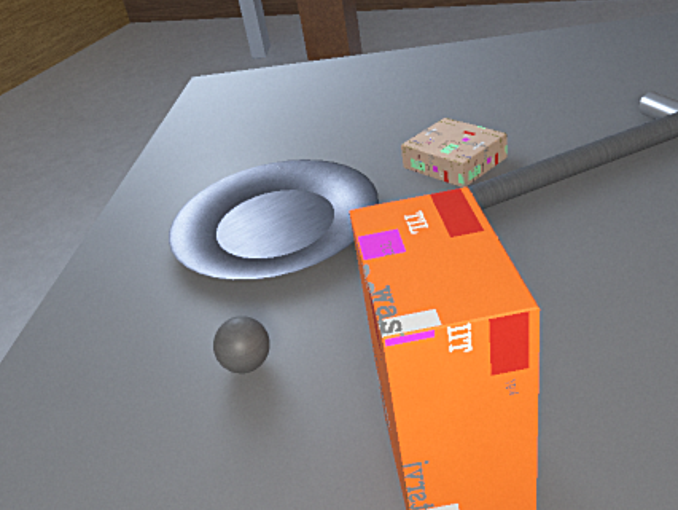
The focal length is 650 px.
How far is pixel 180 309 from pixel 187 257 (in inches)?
2.38

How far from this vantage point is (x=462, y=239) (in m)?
0.311

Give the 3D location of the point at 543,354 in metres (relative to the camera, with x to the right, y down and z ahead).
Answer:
(0.145, 0.071, 0.472)

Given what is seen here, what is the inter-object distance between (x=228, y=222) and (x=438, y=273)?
41.6cm

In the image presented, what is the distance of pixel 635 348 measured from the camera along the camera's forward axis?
0.464 m

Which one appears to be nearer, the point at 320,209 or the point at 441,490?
the point at 441,490

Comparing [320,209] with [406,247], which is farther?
[320,209]

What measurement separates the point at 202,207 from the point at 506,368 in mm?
472

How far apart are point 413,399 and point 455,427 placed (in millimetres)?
30

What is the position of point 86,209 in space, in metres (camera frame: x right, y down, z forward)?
(-0.991, -0.178, 2.527)

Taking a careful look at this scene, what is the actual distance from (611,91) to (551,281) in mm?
372

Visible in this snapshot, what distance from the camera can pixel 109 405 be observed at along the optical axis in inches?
19.55

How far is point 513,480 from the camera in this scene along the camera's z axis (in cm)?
33.1

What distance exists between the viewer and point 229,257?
2.029 feet

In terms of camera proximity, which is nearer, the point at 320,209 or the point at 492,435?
the point at 492,435

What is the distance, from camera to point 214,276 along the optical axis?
1.909 ft

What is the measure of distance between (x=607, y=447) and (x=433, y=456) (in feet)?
0.499

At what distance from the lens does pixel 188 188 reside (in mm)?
757

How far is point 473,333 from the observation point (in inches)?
10.64

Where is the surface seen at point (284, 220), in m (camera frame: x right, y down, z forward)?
(-0.056, -0.035, 0.661)

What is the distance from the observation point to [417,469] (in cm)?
31.7
